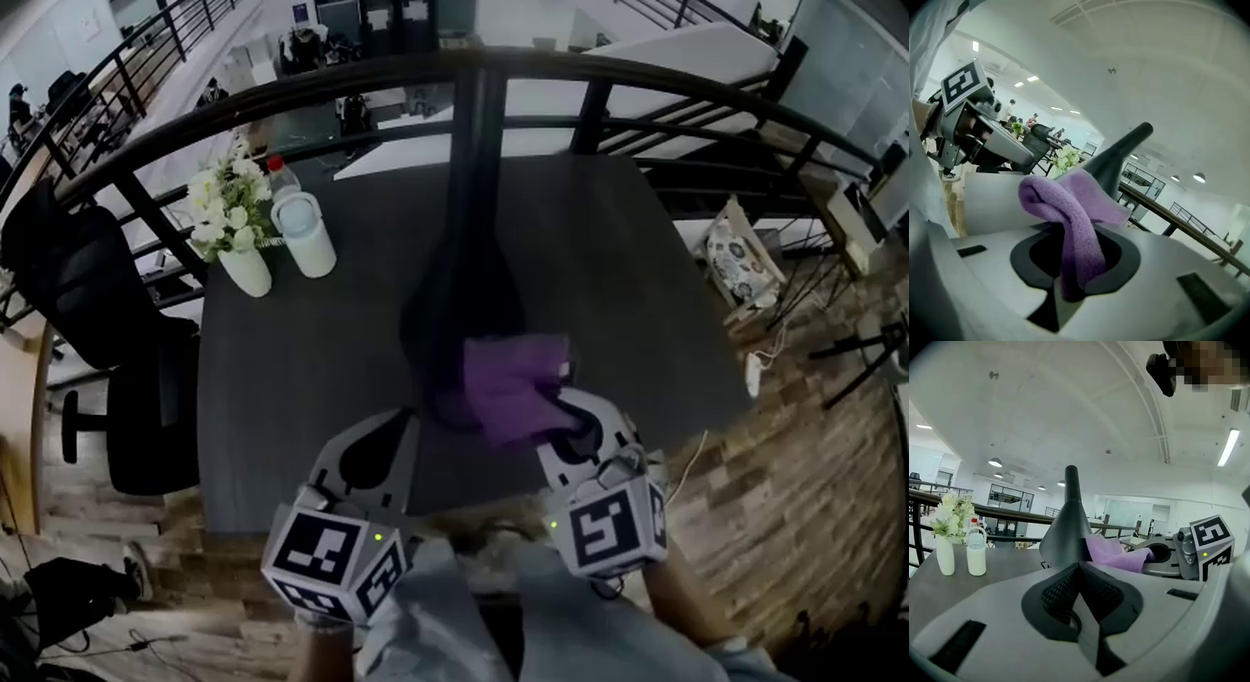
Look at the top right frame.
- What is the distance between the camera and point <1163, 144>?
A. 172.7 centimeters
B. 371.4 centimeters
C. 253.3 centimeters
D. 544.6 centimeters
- B. 371.4 centimeters
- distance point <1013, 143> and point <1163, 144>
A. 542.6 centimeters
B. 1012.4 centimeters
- A. 542.6 centimeters
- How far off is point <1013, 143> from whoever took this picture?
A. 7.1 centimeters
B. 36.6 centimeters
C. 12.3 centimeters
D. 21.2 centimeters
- C. 12.3 centimeters
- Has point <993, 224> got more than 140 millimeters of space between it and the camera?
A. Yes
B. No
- A. Yes
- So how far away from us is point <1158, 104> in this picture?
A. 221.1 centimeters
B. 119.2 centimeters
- A. 221.1 centimeters
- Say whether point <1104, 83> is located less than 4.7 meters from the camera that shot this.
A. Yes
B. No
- A. Yes
